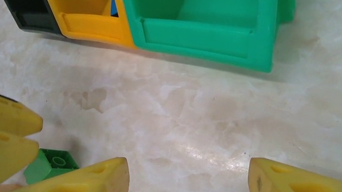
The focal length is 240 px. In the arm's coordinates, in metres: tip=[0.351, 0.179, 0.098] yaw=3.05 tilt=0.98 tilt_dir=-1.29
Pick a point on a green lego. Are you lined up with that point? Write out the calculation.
Green lego: pixel (53, 165)
Going straight down, the gripper lands at: (247, 177)
Offset right in the image: about -0.179 m
Offset up in the image: about 0.015 m
Image right, in the arm's axes = (cos(yaw), sin(yaw)) = (cos(3.05), sin(3.05)) = (-0.996, 0.091)
Image up, in the arm's axes = (-sin(yaw), cos(yaw)) = (-0.091, -0.996)
Move = offset right * image right + offset up * image up = -0.179 * (-0.996, 0.091) + 0.015 * (-0.091, -0.996) = (0.177, -0.031) m
Goal = tip + move = (0.351, 0.179) + (0.177, -0.031) = (0.528, 0.148) m
Distance to move = sqrt(0.177^2 + (-0.031)^2) = 0.180 m
Lined up (within 0.02 m)? 0.180 >= 0.02, so no
